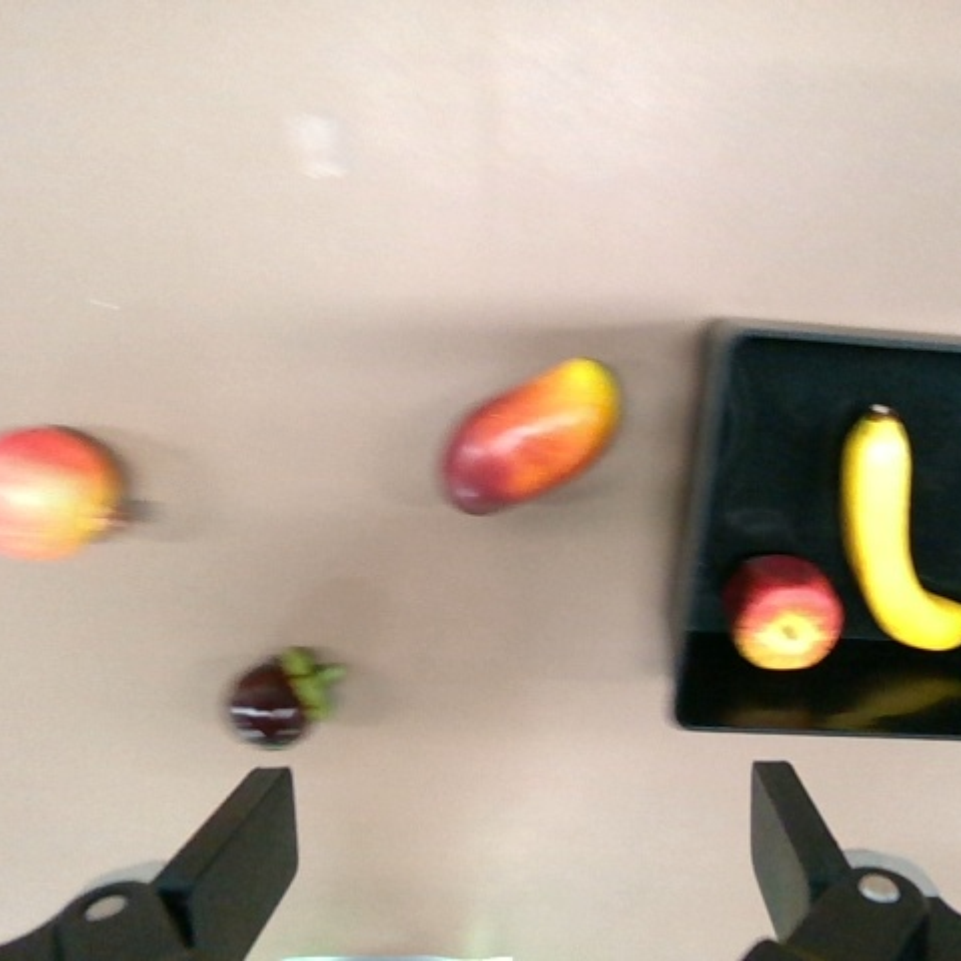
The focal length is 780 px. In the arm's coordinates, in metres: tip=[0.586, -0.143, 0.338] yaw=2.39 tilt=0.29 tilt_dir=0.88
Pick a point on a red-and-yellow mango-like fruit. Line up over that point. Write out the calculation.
Red-and-yellow mango-like fruit: at (537, 435)
Spot straight below the gripper: (547, 405)
Gap right in the picture ≈ -0.006 m
Gap up in the picture ≈ -0.015 m
Picture right, in the arm's axes = (cos(yaw), sin(yaw)) = (cos(2.39), sin(2.39)) = (-0.731, 0.683)
Picture up, in the arm's axes = (-sin(yaw), cos(yaw)) = (-0.683, -0.731)
Move = gap right * picture right + gap up * picture up = -0.006 * (-0.731, 0.683) + (-0.015) * (-0.683, -0.731) = (0.015, 0.007) m
Target = tip + move = (0.586, -0.143) + (0.015, 0.007) = (0.601, -0.136) m
Length of the move = sqrt(0.015^2 + 0.007^2) = 0.017 m
Already lined up (within 0.02 m)? 0.017 < 0.02, so yes
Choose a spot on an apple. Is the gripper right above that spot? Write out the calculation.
Apple: at (781, 601)
Spot straight below the gripper: (547, 405)
Gap right in the picture ≈ 0.141 m
Gap up in the picture ≈ -0.124 m
Picture right, in the arm's axes = (cos(yaw), sin(yaw)) = (cos(2.39), sin(2.39)) = (-0.731, 0.683)
Picture up, in the arm's axes = (-sin(yaw), cos(yaw)) = (-0.683, -0.731)
Move = gap right * picture right + gap up * picture up = 0.141 * (-0.731, 0.683) + (-0.124) * (-0.683, -0.731) = (-0.018, 0.187) m
Target = tip + move = (0.586, -0.143) + (-0.018, 0.187) = (0.568, 0.044) m
Length of the move = sqrt((-0.018)^2 + 0.187^2) = 0.188 m
Lined up (within 0.02 m)? 0.188 >= 0.02, so no
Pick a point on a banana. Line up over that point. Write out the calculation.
Banana: at (927, 621)
Spot straight below the gripper: (547, 405)
Gap right in the picture ≈ 0.247 m
Gap up in the picture ≈ -0.156 m
Picture right, in the arm's axes = (cos(yaw), sin(yaw)) = (cos(2.39), sin(2.39)) = (-0.731, 0.683)
Picture up, in the arm's axes = (-sin(yaw), cos(yaw)) = (-0.683, -0.731)
Move = gap right * picture right + gap up * picture up = 0.247 * (-0.731, 0.683) + (-0.156) * (-0.683, -0.731) = (-0.074, 0.283) m
Target = tip + move = (0.586, -0.143) + (-0.074, 0.283) = (0.512, 0.140) m
Length of the move = sqrt((-0.074)^2 + 0.283^2) = 0.293 m
Already lined up (within 0.02 m)? 0.293 >= 0.02, so no
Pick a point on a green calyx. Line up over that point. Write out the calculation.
Green calyx: at (311, 679)
Spot straight below the gripper: (547, 405)
Gap right in the picture ≈ -0.169 m
Gap up in the picture ≈ -0.196 m
Picture right, in the arm's axes = (cos(yaw), sin(yaw)) = (cos(2.39), sin(2.39)) = (-0.731, 0.683)
Picture up, in the arm's axes = (-sin(yaw), cos(yaw)) = (-0.683, -0.731)
Move = gap right * picture right + gap up * picture up = -0.169 * (-0.731, 0.683) + (-0.196) * (-0.683, -0.731) = (0.257, 0.028) m
Target = tip + move = (0.586, -0.143) + (0.257, 0.028) = (0.843, -0.115) m
Length of the move = sqrt(0.257^2 + 0.028^2) = 0.259 m
Already lined up (within 0.02 m)? 0.259 >= 0.02, so no
